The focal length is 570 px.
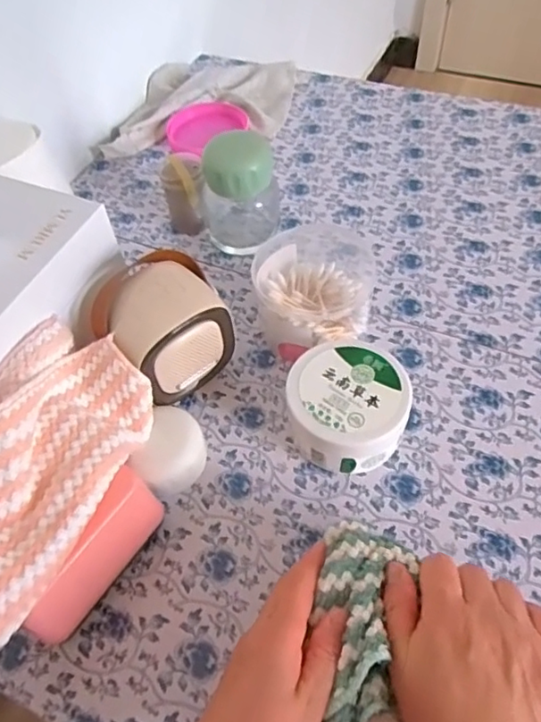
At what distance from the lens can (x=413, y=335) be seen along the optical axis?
52.4 centimetres

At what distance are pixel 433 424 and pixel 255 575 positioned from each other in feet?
0.610

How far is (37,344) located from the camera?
0.409 m

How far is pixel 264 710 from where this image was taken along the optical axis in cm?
29.2

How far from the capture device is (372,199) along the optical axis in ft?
2.096

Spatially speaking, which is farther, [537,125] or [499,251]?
[537,125]

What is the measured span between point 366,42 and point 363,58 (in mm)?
44

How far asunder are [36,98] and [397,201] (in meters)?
0.424

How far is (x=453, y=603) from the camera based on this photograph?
1.044 ft

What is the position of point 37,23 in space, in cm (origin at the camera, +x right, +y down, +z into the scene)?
(-25.2, -36.5, 59.2)

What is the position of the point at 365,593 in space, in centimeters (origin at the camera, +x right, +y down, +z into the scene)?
(5.5, 13.5, 33.8)

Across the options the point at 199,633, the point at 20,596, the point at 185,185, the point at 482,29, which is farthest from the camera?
the point at 482,29

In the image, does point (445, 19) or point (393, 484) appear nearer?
point (393, 484)

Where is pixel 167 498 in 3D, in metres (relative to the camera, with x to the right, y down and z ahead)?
(-0.081, 0.107, 0.445)

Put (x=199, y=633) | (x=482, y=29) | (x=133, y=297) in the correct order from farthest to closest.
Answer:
(x=482, y=29) → (x=133, y=297) → (x=199, y=633)

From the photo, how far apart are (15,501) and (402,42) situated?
200.5 cm

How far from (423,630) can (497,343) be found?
28.6 cm

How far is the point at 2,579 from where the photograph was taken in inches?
12.59

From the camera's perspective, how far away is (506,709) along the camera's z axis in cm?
29.0

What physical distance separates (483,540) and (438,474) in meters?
0.055

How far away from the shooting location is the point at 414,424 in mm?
472

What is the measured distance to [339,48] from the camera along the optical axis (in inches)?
57.03

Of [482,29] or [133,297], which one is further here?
[482,29]
